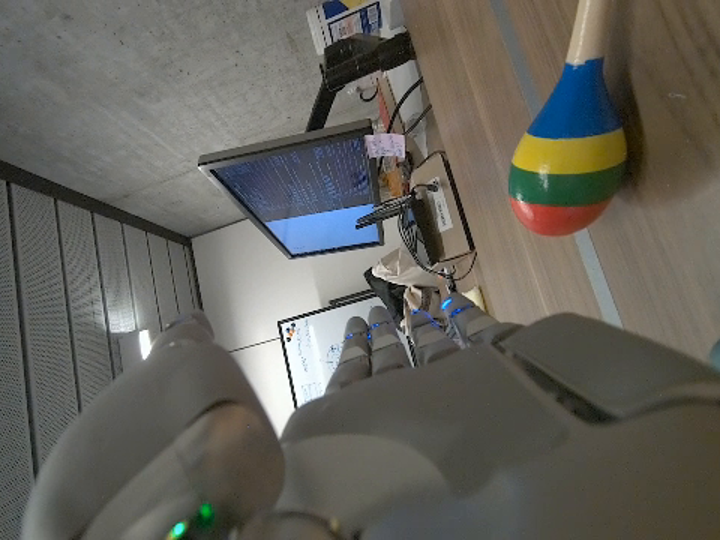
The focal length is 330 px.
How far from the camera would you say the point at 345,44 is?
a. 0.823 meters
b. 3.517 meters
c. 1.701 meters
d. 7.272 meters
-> a
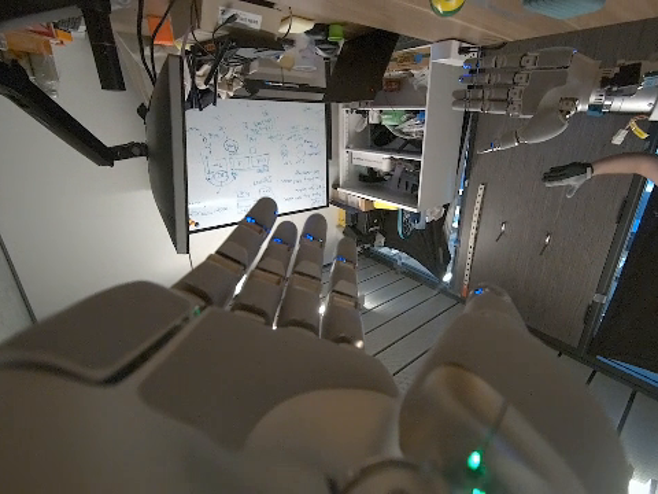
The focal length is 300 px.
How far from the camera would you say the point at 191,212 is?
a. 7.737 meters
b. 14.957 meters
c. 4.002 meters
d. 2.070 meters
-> d
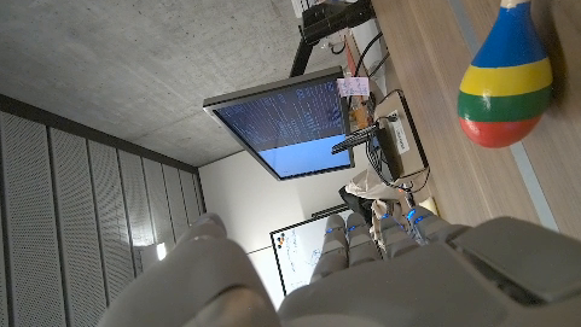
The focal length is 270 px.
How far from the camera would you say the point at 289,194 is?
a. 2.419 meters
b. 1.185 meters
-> a
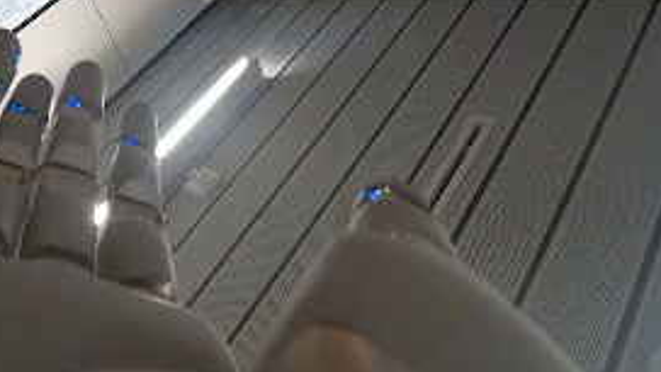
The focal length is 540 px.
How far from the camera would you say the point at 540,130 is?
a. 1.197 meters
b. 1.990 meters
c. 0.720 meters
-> b
